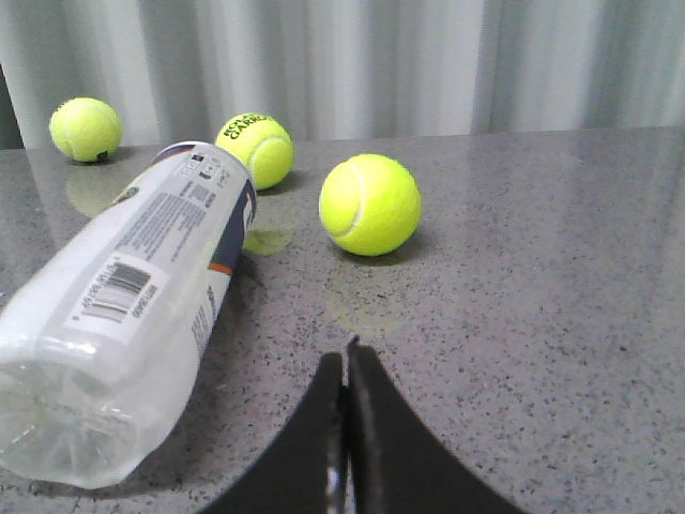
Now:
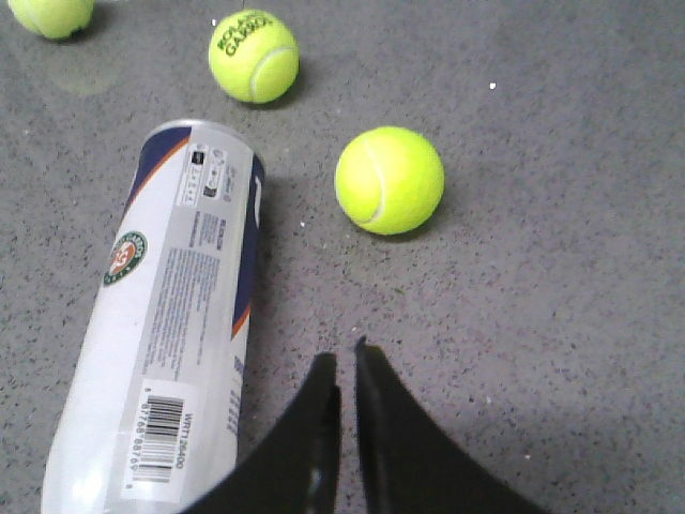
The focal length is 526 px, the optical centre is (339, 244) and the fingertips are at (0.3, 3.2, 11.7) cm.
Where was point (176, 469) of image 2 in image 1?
[131, 316]
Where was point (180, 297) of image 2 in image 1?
[163, 217]
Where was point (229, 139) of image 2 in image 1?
[227, 158]
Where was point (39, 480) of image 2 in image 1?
out of view
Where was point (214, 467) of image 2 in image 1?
[172, 344]
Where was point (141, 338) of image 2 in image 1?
[119, 231]
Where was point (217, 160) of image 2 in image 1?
[214, 163]
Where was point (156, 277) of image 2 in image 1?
[143, 204]
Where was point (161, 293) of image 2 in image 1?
[145, 212]
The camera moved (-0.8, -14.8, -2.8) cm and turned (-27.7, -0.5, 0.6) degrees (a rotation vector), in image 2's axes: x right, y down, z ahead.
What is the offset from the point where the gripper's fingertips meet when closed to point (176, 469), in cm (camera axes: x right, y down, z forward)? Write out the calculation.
Same point in image 1: (131, 316)
Lens distortion: small
Without the rotation = (131, 316) rotated by (27.7, 0.5, -0.6) degrees = (125, 56)
Parallax in y = 56 - 469 = -413 px
Pixels from centre = 56 - 244 = -188 px
Depth = (focal length × move down - pixels from centre × move ahead) / parallax = (526 × (-14.8) - (-188) × (-2.8)) / (-413) = (-7784.8 - 526.4) / (-413) = -8311.2 / (-413) = 20.1 cm
Right of the camera = (x - centre x) × depth / focal length = (176 - 339) × 20.1 / 526 = -6.2 cm
Down from the camera = (y - centre y) × depth / focal length = (469 - 244) × 20.1 / 526 = 8.6 cm
From the fingertips = (right, down, depth) - fingertips = (-6.2, 8.6, 20.1) - (0.3, 3.2, 11.7) = (-6.5, 5.4, 8.4) cm
Between the fingers? no
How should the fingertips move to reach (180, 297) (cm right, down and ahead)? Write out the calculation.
Same point in image 1: (163, 217)
Lens distortion: small
Without the rotation = (163, 217) rotated by (27.7, 0.5, -0.6) degrees = (139, -65)
Parallax in y = -65 - 297 = -362 px
Pixels from centre = -65 - 244 = -309 px
Depth = (focal length × move down - pixels from centre × move ahead) / parallax = (526 × (-14.8) - (-309) × (-2.8)) / (-362) = (-7784.8 - 865.2) / (-362) = -8650 / (-362) = 23.9 cm
Right of the camera = (x - centre x) × depth / focal length = (180 - 339) × 23.9 / 526 = -7.2 cm
Down from the camera = (y - centre y) × depth / focal length = (297 - 244) × 23.9 / 526 = 2.4 cm
From the fingertips = (right, down, depth) - fingertips = (-7.2, 2.4, 23.9) - (0.3, 3.2, 11.7) = (-7.5, -0.8, 12.2) cm
Between the fingers? no
